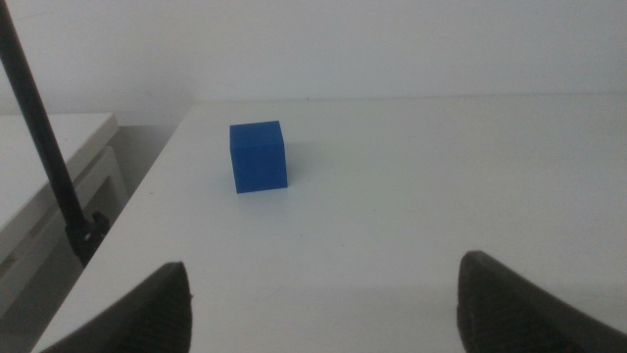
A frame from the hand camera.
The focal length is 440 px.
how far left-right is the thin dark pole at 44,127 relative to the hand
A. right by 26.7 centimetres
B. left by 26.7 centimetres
B. left by 26.7 centimetres
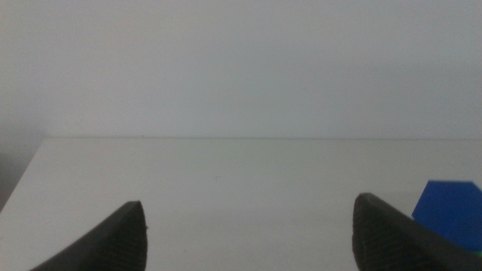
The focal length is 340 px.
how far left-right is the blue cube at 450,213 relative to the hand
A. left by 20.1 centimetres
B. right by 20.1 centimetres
B. right by 20.1 centimetres
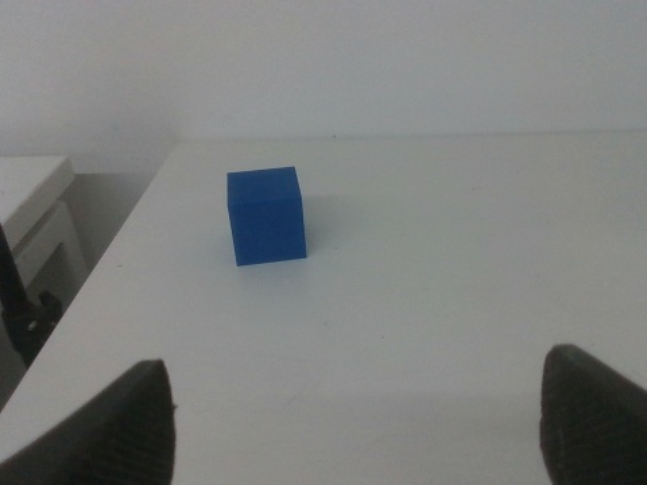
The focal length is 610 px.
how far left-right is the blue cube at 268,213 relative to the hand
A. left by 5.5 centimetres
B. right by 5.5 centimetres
A. left by 5.5 centimetres
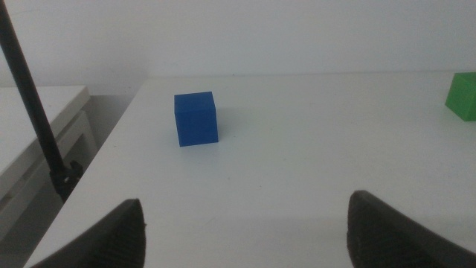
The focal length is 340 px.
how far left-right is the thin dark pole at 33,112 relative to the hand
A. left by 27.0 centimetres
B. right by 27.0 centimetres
A. left by 27.0 centimetres
